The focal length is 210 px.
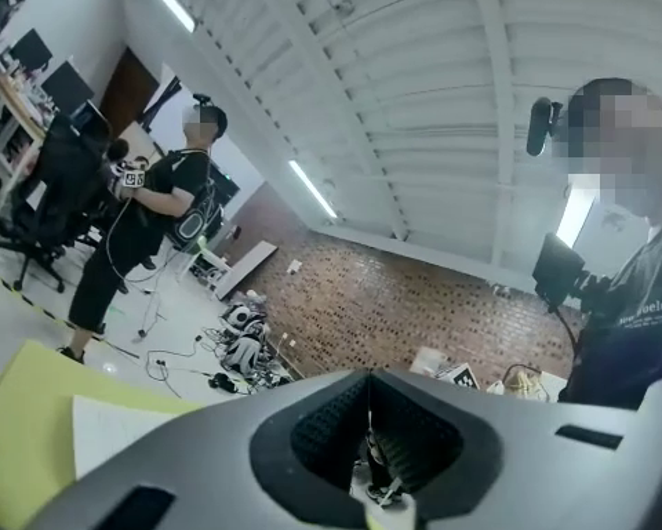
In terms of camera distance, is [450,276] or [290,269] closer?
[450,276]

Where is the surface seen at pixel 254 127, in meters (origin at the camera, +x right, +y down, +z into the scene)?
(-1.323, -2.244, 3.081)

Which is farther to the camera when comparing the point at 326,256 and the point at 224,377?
the point at 326,256

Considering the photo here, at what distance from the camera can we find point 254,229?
6667mm

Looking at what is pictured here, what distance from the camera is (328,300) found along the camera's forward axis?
138.05 inches

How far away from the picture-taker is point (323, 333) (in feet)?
10.517

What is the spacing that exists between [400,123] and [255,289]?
4.303m

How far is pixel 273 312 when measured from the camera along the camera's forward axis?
13.330 feet

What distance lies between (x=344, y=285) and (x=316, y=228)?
1.811 m

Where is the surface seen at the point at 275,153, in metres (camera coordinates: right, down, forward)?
(-1.021, -1.937, 3.444)

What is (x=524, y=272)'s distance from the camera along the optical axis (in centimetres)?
197.4

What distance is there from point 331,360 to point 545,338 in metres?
2.755

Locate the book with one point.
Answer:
(128, 413)

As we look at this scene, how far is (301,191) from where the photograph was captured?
4.039 meters

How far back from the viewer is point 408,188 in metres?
2.511

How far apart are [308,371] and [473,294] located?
2.588m

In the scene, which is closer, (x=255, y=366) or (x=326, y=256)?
(x=255, y=366)

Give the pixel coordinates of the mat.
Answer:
(17,421)

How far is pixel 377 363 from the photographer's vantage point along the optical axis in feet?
8.192
